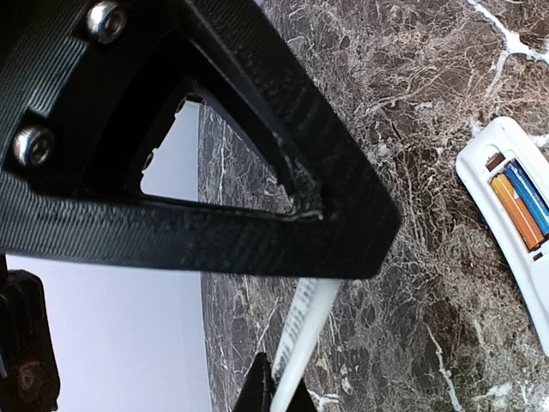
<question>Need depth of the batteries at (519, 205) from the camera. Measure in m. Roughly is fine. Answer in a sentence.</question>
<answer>Looking through the camera, the batteries at (519, 205) are about 0.11 meters away.</answer>
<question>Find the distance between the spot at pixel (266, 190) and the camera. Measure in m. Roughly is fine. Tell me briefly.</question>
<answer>The depth of the spot at pixel (266, 190) is 0.38 meters.</answer>
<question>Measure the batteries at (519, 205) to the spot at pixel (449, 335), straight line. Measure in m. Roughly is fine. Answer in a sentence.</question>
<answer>The real-world distance between the batteries at (519, 205) and the spot at pixel (449, 335) is approximately 0.09 meters.</answer>
